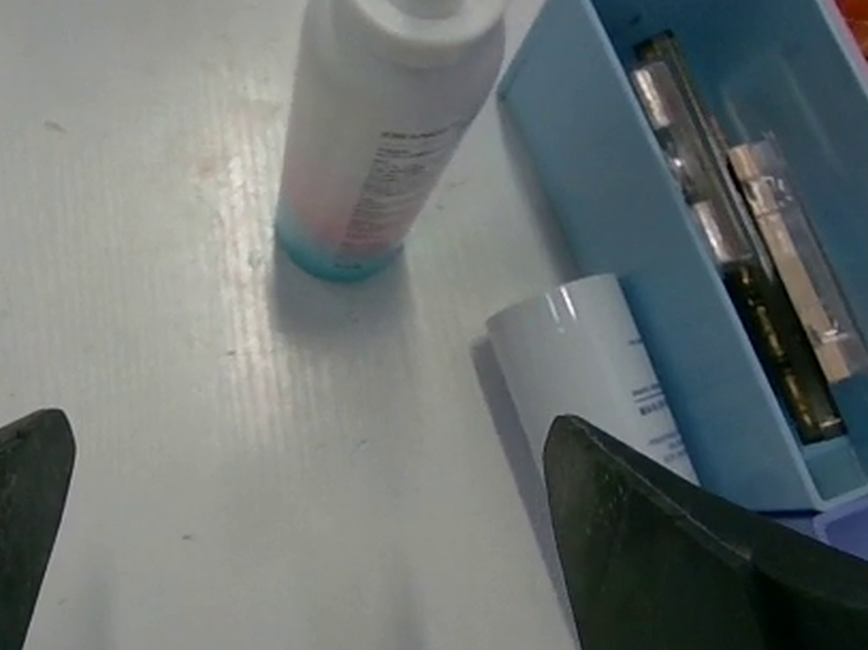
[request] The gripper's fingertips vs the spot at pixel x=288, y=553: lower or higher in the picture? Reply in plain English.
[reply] The gripper's fingertips are higher in the picture.
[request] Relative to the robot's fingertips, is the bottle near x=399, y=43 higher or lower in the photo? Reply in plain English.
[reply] The bottle near x=399, y=43 is higher in the photo.
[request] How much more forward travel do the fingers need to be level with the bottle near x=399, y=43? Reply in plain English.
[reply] Ignoring sideways offset, the bottle near x=399, y=43 is ahead of the fingertips along the tool axis by 60 mm.
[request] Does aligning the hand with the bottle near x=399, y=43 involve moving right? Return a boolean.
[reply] true
